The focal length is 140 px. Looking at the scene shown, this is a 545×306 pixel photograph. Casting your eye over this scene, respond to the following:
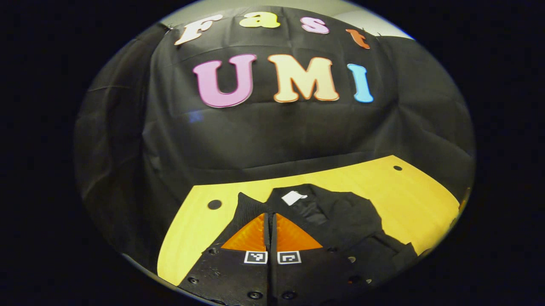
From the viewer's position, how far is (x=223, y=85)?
0.512m

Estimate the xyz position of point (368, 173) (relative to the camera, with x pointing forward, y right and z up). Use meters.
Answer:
(0.456, 0.402, -0.090)

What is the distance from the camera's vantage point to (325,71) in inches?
20.00

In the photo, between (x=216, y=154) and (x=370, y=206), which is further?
(x=216, y=154)

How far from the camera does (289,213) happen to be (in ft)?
1.040

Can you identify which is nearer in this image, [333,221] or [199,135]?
[333,221]

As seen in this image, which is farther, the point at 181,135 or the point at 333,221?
the point at 181,135

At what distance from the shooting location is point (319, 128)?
618mm

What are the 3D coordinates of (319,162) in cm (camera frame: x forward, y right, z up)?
(68.8, 24.9, -5.1)

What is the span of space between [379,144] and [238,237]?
928mm

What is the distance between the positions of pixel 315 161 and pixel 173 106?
32.54 inches

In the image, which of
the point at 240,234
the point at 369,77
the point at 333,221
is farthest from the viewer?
the point at 369,77

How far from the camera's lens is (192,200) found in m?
0.377

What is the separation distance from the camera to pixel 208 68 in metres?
0.469

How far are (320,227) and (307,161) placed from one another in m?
0.456

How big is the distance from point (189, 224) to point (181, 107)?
59.8 cm

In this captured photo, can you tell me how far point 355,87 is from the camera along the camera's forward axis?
1.781ft

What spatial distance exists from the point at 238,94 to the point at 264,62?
21.5 centimetres

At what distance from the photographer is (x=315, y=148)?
65.5 centimetres

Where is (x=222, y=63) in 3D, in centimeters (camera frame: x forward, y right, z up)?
(46.8, -23.9, 49.1)

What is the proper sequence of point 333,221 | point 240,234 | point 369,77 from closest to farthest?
point 240,234 → point 333,221 → point 369,77

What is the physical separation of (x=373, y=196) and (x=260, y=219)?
0.399m

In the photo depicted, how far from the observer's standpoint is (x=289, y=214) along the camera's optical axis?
0.315 meters
